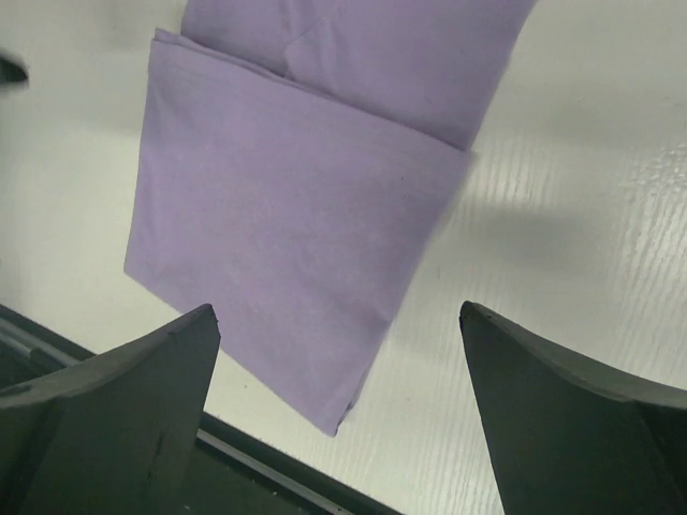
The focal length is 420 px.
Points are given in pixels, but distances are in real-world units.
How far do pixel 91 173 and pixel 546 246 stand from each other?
1.275 ft

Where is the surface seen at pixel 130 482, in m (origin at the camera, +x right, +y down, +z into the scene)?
(-0.044, 0.047, 0.088)

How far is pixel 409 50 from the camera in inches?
9.15

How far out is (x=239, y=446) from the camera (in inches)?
13.80

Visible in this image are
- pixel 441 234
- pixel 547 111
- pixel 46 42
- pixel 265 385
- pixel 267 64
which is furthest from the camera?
pixel 46 42

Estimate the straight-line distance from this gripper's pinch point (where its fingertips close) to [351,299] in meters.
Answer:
0.123

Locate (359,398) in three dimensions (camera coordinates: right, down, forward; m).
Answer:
(0.013, 0.093, 0.282)

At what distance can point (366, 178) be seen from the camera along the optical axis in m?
0.254

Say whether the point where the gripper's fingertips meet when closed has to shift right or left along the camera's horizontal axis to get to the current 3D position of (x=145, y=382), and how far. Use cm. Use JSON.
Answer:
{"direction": "left", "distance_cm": 4.3}

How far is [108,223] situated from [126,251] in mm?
34

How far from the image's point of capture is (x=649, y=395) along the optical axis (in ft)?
0.222

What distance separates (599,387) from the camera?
0.242 feet

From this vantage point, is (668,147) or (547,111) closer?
(668,147)

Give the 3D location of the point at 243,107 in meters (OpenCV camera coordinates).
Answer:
(-0.068, -0.107, 0.291)

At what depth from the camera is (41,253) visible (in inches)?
17.59

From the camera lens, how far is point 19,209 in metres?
0.455

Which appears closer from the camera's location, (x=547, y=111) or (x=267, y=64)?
(x=547, y=111)

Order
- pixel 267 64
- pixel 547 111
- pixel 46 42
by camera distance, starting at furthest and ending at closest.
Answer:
pixel 46 42 → pixel 267 64 → pixel 547 111

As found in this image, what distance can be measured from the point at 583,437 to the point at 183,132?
0.325 m

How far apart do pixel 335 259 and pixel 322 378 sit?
8.5cm

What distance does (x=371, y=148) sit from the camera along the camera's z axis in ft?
0.819

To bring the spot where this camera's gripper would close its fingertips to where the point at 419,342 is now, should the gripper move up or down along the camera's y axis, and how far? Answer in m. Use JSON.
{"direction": "down", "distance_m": 0.032}

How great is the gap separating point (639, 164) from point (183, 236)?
303mm

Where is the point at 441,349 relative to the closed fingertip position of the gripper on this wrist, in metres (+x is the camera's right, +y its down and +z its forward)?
(0.062, 0.035, 0.100)

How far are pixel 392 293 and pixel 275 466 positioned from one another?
18.6 cm

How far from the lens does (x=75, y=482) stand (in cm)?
7.1

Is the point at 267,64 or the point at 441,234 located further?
the point at 267,64
